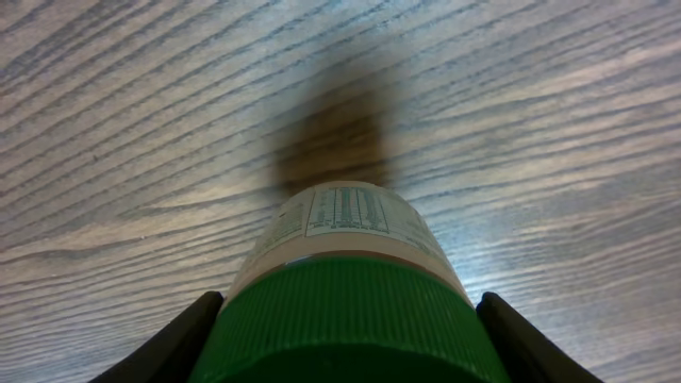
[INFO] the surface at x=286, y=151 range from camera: 15.9 centimeters
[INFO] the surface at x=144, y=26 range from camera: 14.2 centimeters
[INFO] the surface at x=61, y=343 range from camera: 20.3 centimeters
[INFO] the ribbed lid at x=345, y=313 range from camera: 5.9 centimeters
